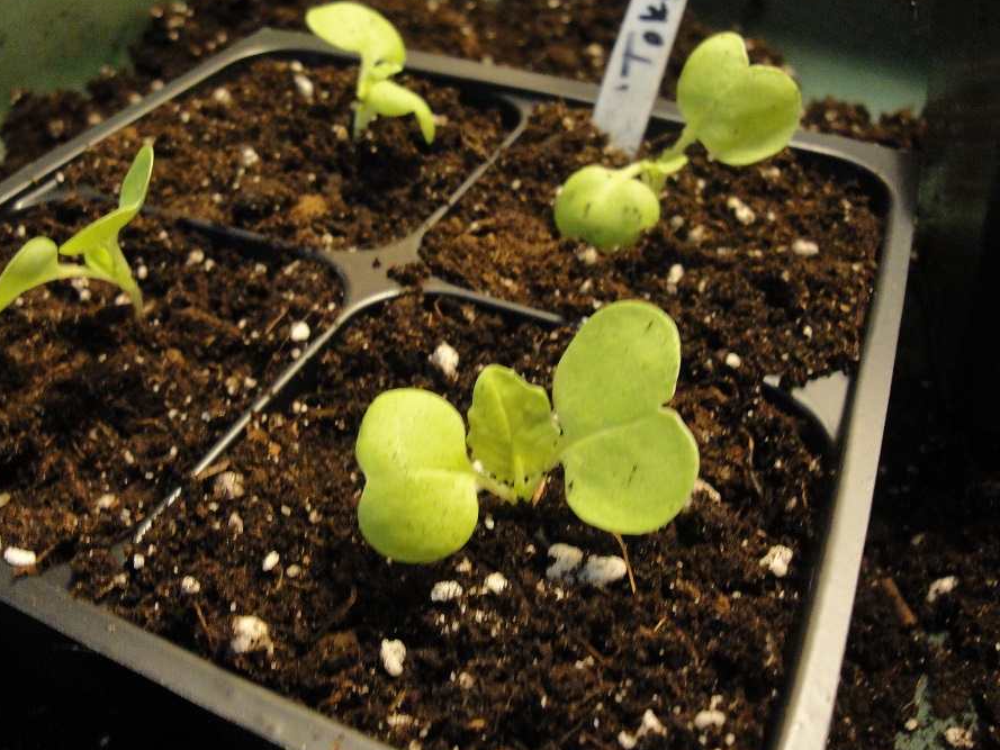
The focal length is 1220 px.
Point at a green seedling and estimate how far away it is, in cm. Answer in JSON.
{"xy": [535, 439], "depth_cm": 10.9}
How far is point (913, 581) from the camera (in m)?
0.14
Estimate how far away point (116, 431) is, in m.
0.13
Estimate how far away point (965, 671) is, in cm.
12.8
